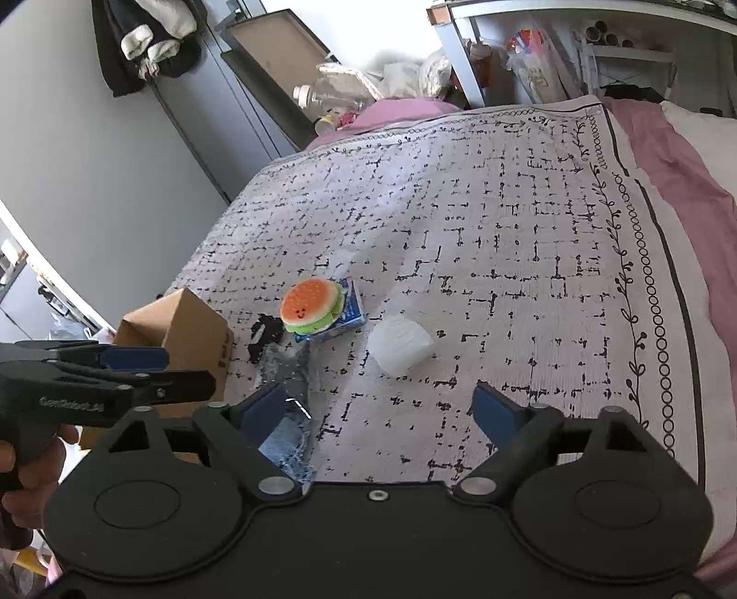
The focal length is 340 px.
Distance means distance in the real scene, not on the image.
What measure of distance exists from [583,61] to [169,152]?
175.8 centimetres

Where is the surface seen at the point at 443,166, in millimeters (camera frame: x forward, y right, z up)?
(464, 93, 197)

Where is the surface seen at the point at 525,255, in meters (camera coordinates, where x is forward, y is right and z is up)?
(0.306, 0.140, 0.046)

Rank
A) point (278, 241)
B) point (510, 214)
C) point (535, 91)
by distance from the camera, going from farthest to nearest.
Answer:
point (535, 91) > point (278, 241) > point (510, 214)

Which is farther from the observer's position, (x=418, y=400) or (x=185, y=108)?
(x=185, y=108)

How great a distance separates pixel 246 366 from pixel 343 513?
350mm

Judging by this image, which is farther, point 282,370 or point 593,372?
point 282,370

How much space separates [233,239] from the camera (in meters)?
0.587

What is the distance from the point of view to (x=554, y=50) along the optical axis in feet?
2.095

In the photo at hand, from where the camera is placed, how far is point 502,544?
41 mm

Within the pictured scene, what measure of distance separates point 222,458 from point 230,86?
1.559 m

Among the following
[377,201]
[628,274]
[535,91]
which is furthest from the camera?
[535,91]

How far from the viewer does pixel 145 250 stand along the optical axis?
1.305 m

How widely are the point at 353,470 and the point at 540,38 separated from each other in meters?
1.008

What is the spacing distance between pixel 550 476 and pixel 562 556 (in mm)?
20

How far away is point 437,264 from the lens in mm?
339

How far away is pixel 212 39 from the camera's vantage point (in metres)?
0.959

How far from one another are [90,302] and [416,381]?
1.473 meters

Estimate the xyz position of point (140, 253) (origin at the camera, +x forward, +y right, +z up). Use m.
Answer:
(1.284, -1.088, 0.228)

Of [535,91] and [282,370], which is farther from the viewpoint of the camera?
[535,91]

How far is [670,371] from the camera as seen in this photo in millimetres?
189

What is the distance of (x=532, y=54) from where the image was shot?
66.1cm

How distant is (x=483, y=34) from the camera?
0.773 m
